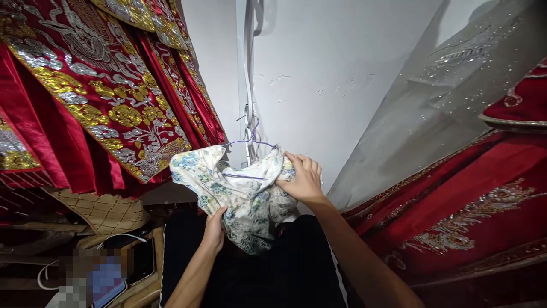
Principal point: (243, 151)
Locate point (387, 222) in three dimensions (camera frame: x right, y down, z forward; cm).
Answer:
(40.5, 26.4, 37.5)

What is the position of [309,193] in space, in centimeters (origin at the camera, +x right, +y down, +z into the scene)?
(14.1, 11.9, 28.5)

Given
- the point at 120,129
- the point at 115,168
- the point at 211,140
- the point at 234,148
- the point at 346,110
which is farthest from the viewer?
the point at 234,148

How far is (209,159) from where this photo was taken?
1.086 ft

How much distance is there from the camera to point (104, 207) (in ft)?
1.28

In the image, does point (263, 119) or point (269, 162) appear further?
point (263, 119)

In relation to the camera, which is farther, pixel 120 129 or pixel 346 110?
pixel 346 110

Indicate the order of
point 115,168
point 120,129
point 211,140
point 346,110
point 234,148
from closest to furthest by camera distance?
point 120,129 → point 115,168 → point 346,110 → point 211,140 → point 234,148

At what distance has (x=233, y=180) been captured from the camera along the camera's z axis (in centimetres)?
36.2

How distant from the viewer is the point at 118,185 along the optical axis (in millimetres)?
266

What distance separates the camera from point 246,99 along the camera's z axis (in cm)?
41.8

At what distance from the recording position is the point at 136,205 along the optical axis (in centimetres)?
43.6

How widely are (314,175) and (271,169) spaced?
0.10m

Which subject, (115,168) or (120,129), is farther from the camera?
(115,168)

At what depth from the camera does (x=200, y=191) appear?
354 mm

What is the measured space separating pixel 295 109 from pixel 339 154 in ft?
1.16

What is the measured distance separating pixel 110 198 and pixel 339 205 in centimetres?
103.4

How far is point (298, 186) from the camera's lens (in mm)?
296

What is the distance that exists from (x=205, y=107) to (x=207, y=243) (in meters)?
0.53

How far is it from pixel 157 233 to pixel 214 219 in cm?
47.5

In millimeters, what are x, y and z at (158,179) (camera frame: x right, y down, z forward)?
(-212, 91, 333)

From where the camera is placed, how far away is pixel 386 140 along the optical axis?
0.48 metres

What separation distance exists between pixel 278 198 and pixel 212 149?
264 millimetres
